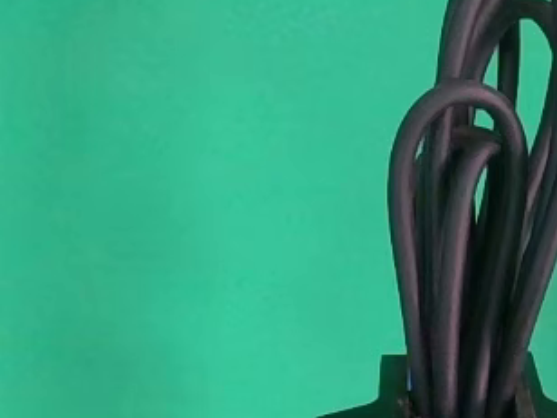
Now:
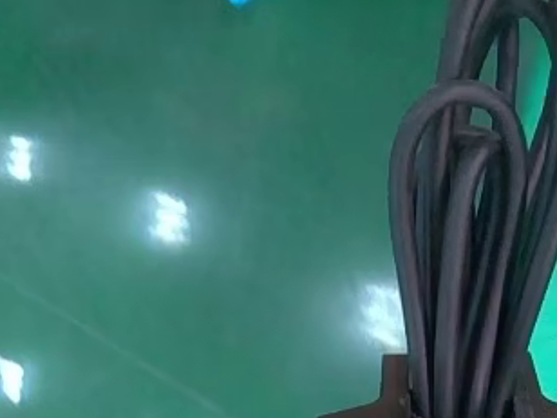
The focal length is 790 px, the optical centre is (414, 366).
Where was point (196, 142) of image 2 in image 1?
out of view
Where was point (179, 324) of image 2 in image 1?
out of view
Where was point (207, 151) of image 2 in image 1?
out of view
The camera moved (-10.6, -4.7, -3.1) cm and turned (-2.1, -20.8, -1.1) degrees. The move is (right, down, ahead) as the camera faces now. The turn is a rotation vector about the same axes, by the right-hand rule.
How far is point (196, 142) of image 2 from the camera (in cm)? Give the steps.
Match in image 1: out of view, so can't triangulate
Estimated depth: about 48.9 cm
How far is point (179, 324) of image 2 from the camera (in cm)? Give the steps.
Match in image 1: out of view, so can't triangulate
Estimated depth: about 53.6 cm
